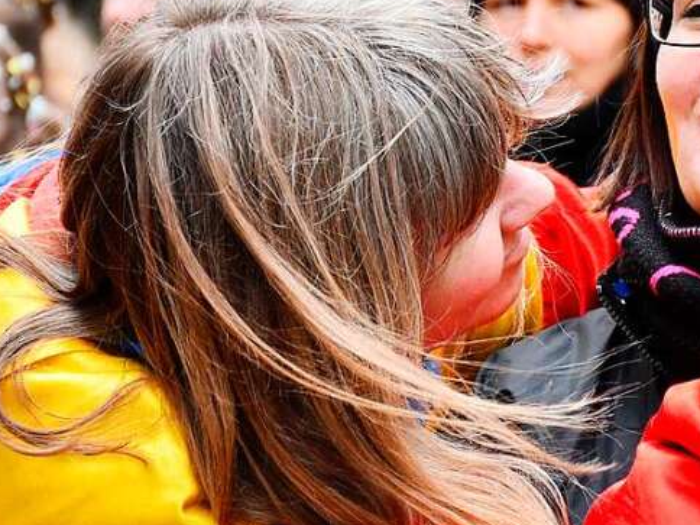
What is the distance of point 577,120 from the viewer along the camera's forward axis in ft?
12.3

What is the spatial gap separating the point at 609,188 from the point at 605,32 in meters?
1.64

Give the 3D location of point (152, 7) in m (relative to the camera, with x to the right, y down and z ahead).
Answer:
(-0.20, -0.26, 1.95)

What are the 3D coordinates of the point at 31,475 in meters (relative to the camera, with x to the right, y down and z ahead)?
(-0.28, 0.18, 1.71)

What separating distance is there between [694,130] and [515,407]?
0.39 meters

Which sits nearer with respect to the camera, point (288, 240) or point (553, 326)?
point (288, 240)

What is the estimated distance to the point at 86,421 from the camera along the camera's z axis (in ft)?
5.59

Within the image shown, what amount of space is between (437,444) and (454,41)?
15.4 inches

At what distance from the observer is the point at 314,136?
177cm

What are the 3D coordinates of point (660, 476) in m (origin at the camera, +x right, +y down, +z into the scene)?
(0.28, 0.19, 1.74)

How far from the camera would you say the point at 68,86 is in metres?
5.21

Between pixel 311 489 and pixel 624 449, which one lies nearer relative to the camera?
pixel 311 489

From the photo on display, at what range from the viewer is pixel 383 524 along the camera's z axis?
175cm

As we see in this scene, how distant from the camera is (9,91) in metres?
3.78

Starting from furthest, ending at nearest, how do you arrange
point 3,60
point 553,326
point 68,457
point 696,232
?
point 3,60
point 553,326
point 696,232
point 68,457

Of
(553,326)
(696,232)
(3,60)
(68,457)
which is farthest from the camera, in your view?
(3,60)

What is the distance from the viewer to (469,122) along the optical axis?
185cm

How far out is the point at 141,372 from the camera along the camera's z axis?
5.78 ft

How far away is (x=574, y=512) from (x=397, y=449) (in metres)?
0.38

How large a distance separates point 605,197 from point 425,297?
58 centimetres

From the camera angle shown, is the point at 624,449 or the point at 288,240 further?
the point at 624,449

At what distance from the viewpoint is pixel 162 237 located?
1763mm

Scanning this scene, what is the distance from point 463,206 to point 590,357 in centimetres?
48
